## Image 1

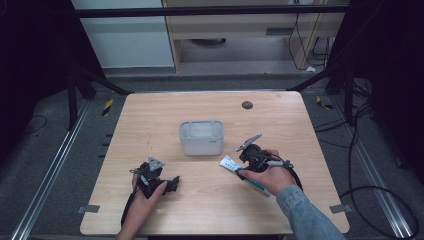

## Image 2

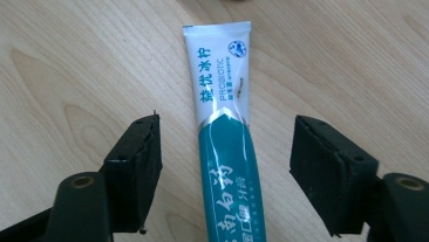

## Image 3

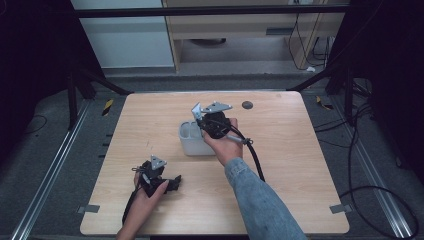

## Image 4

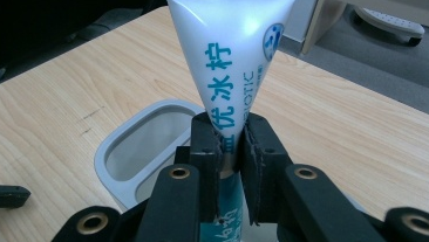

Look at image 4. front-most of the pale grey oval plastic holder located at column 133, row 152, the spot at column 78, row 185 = pale grey oval plastic holder located at column 133, row 152
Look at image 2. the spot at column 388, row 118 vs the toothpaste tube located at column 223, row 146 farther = spot at column 388, row 118
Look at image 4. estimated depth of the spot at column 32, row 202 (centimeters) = 24
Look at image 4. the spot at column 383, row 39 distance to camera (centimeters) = 157
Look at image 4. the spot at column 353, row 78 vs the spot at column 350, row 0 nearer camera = spot at column 350, row 0
